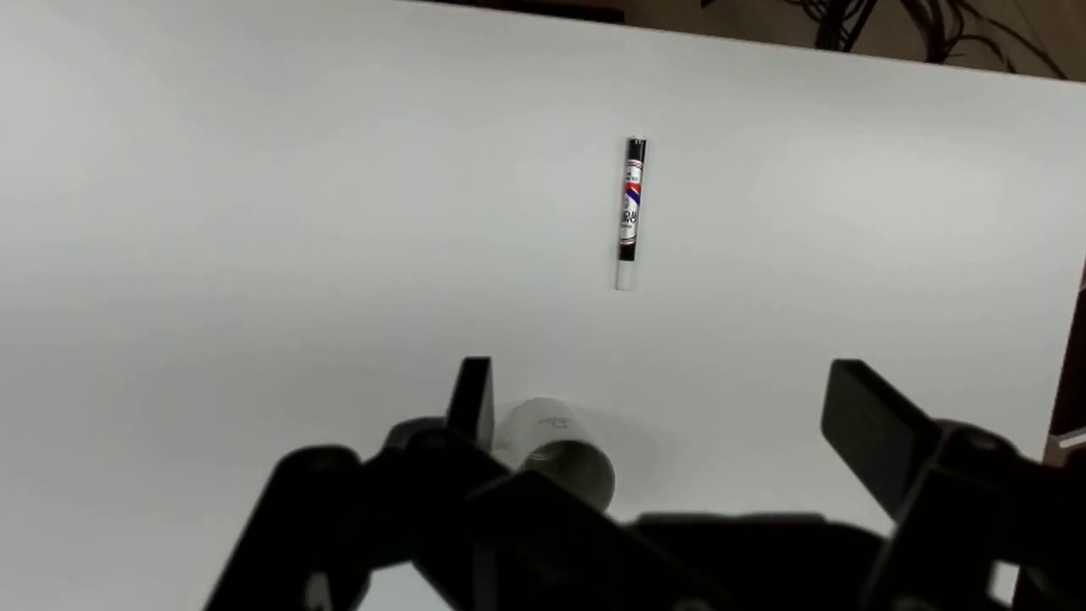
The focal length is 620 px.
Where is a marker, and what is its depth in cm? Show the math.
Location: (635, 145)
Opposite edges: (625, 290), (636, 136)
Apparent size = √((636 - 625)² + (290 - 136)²) = 154 px
Physical size ≈ 14.9 cm
Distance = focal length · physical size / apparent size = 620 · 14.9 / 154 = 60.0 cm
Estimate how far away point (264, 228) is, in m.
0.555
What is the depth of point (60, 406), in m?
0.552
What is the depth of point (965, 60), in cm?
140.3
